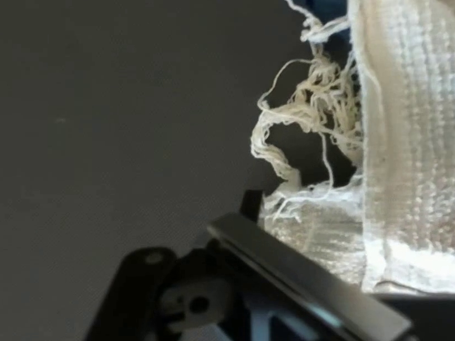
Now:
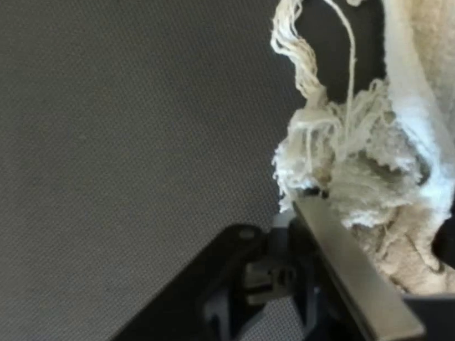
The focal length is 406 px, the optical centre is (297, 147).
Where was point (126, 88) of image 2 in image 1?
[146, 165]
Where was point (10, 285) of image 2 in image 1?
[54, 299]
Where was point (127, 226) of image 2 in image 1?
hidden
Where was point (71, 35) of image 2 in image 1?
[109, 129]
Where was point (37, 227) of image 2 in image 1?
[77, 258]
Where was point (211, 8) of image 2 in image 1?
[206, 116]
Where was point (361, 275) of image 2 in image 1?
on the gripper
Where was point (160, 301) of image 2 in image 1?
on the gripper
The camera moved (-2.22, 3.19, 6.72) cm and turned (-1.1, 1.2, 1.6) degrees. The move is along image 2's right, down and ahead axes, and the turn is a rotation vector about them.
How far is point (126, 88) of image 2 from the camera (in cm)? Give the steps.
In image 1: (146, 165)
Lens distortion: small
Corrected for the turn = (146, 165) rotated by (1.1, -1.2, -1.6) degrees = (137, 162)
Parallax in y = 162 − 88 = 74 px
Pixels from centre = 162 − 147 = 15 px
Depth = (focal length × move down − pixels from centre × move ahead) ÷ parallax = (406 × 3.19 − 15 × 6.72) ÷ 74 = (1295.14 − 100.8) ÷ 74 = 1194.34 ÷ 74 = 16.1 cm
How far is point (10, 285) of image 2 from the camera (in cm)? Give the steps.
In image 1: (54, 299)
Lens distortion: small
Corrected for the turn = (54, 299) rotated by (1.1, -1.2, -1.6) degrees = (48, 299)
Parallax in x = 48 − 10 = 38 px
Pixels from centre = 48 − 297 = -249 px
Depth = (focal length × move right − pixels from centre × move ahead) ÷ parallax = (406 × (-2.22) − (-249) × 6.72) ÷ 38 = (-901.32 − (-1673.28)) ÷ 38 = 771.96 ÷ 38 = 20.3 cm
